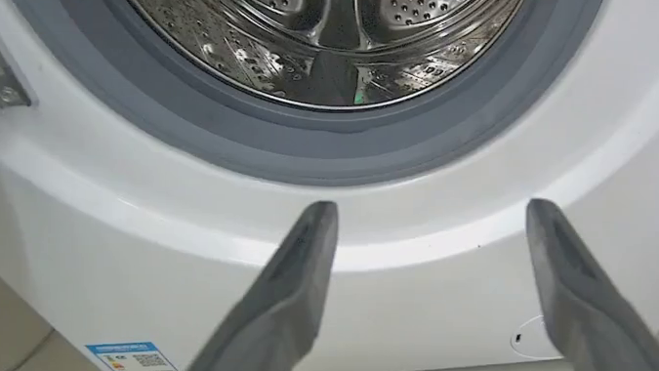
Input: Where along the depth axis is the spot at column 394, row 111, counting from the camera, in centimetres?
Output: Around 39.7 centimetres.
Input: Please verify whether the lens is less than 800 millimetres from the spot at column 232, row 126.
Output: Yep.
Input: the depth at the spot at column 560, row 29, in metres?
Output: Around 0.266 metres.
